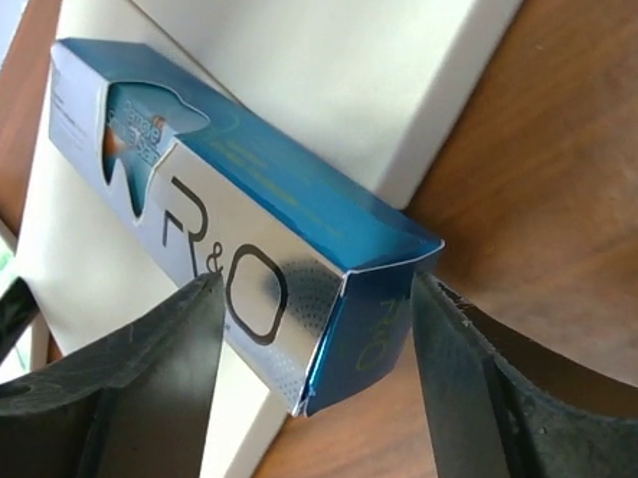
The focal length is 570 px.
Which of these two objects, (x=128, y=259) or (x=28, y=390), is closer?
(x=28, y=390)

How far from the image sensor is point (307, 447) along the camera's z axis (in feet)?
0.820

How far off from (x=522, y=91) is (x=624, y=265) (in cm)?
5.6

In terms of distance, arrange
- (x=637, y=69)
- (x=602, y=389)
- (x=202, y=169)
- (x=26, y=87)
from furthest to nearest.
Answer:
1. (x=26, y=87)
2. (x=202, y=169)
3. (x=637, y=69)
4. (x=602, y=389)

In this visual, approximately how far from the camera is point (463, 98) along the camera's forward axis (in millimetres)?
168

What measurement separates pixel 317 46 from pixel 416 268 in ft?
0.271

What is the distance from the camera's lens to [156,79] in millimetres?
221

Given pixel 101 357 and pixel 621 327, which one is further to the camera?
pixel 621 327

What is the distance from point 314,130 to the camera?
0.625 feet

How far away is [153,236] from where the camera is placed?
0.199 metres

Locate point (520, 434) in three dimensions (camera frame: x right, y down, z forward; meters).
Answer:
(0.024, 0.023, 0.067)

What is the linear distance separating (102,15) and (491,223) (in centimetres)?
22.3

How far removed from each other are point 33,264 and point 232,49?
248 mm

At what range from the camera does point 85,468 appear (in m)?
0.063

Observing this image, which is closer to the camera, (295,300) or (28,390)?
(28,390)

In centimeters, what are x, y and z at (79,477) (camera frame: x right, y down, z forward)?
(-2.6, 2.6, 6.2)

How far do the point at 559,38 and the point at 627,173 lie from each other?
0.042m

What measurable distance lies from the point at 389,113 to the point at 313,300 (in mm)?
62

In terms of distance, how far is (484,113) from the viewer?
17.2cm

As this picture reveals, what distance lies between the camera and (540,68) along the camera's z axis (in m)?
0.159

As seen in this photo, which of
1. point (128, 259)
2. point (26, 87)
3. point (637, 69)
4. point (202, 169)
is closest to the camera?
point (637, 69)

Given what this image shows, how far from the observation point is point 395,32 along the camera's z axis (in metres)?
0.163

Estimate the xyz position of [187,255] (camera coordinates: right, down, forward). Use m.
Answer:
(-0.043, 0.005, 0.185)
